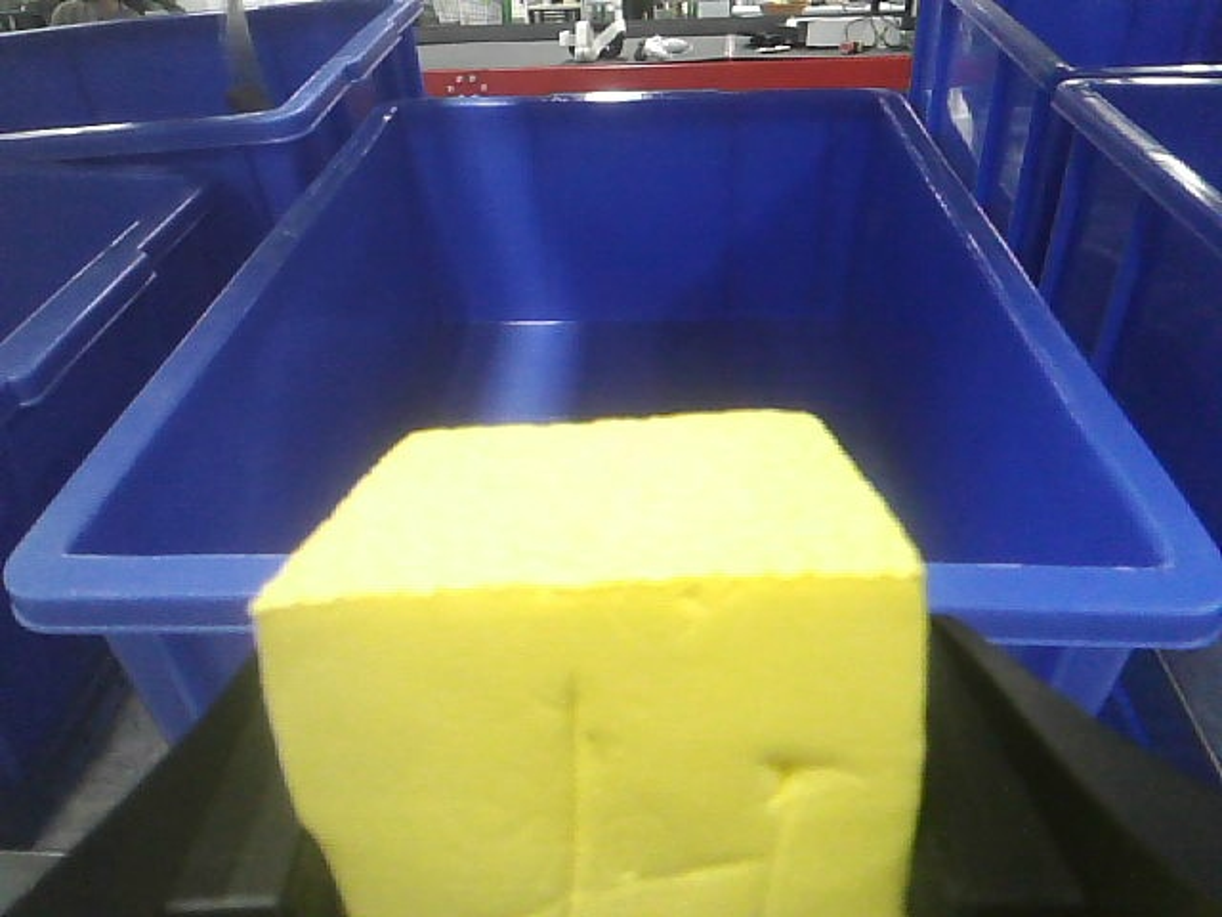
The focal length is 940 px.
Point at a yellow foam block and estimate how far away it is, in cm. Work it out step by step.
Pixel: (594, 652)
Edges: (260, 663), (927, 663)
Span in pixels = 927 − 260 = 667 px
Physical span ≈ 5.3 cm
Distance from the camera = focal length × physical span ÷ span in pixels = 940 × 5.3 ÷ 667 = 7.5 cm
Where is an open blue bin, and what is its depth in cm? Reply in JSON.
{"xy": [1070, 598], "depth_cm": 26.6}
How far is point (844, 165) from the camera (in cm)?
67.0
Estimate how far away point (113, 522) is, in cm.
31.5
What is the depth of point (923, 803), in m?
0.081
